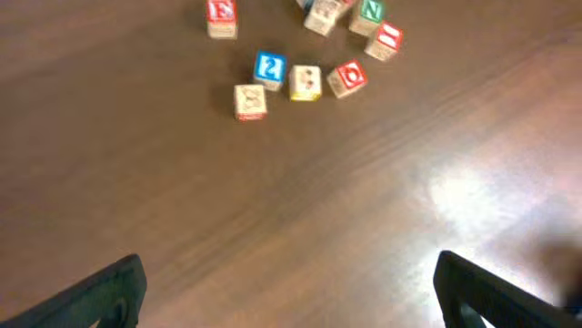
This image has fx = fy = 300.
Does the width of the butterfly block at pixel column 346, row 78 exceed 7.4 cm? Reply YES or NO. NO
